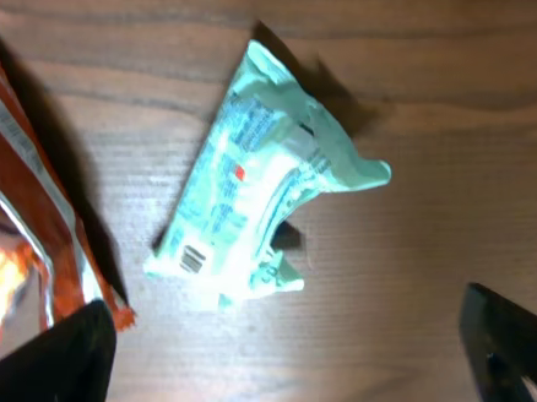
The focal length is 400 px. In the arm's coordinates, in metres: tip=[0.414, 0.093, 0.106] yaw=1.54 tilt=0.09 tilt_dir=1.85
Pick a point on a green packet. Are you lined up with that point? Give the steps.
Green packet: pixel (277, 157)
Spot straight below the gripper: (260, 190)
Gap right in the image: about 0.008 m
Gap up in the image: about 0.015 m
Image right, in the arm's axes = (cos(yaw), sin(yaw)) = (cos(1.54), sin(1.54)) = (0.031, 1.000)
Image up, in the arm's axes = (-sin(yaw), cos(yaw)) = (-1.000, 0.031)
Move = gap right * image right + gap up * image up = 0.008 * (0.031, 1.000) + 0.015 * (-1.000, 0.031) = (-0.015, 0.008) m
New position = tip + move = (0.414, 0.093) + (-0.015, 0.008) = (0.399, 0.101) m
Distance to move = sqrt((-0.015)^2 + 0.008^2) = 0.017 m
Lined up (within 0.02 m)? 0.017 < 0.02, so yes
